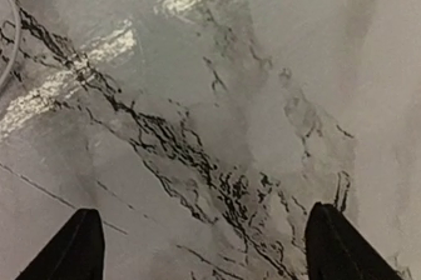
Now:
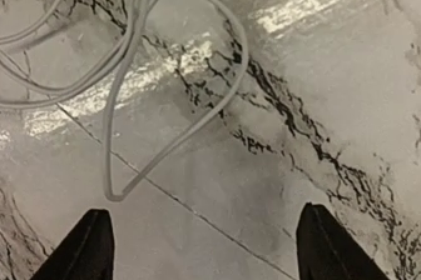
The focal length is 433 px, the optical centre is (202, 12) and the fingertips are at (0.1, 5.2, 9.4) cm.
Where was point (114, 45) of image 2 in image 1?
out of view
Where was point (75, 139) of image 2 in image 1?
out of view
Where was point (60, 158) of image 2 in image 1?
out of view
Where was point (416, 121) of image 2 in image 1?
[208, 63]
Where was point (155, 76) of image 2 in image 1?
out of view
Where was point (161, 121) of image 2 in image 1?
out of view
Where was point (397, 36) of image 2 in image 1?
out of view
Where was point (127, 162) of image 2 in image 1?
out of view
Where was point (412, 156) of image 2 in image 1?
[211, 99]
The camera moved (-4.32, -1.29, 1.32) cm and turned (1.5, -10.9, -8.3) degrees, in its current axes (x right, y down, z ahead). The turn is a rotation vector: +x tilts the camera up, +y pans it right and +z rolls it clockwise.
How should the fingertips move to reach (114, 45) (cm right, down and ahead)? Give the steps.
Match in image 1: out of view, so can't triangulate
Depth by eye ≈ 13.3 cm
Right of the camera = (x − centre x) × depth / focal length = (114 − 202) × 13.3 / 433 = -2.7 cm
Down from the camera = (y − centre y) × depth / focal length = (45 − 12) × 13.3 / 433 = 1.0 cm
Offset = (right, down, depth) − fingertips = (-2.7, 1.0, 13.3) − (0.1, 5.2, 9.4) = (-2.8, -4.2, 3.9) cm
Is that point where the fingertips would close? no
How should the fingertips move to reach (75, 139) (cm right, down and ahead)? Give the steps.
Match in image 1: out of view, so can't triangulate
Depth by eye ≈ 13.3 cm
Right of the camera ≈ -4.1 cm
Down from the camera ≈ 4.2 cm
Offset = (right, down, depth) − fingertips = (-4.1, 4.2, 13.3) − (0.1, 5.2, 9.4) = (-4.2, -1.0, 3.9) cm
Is that point where the fingertips would close? no
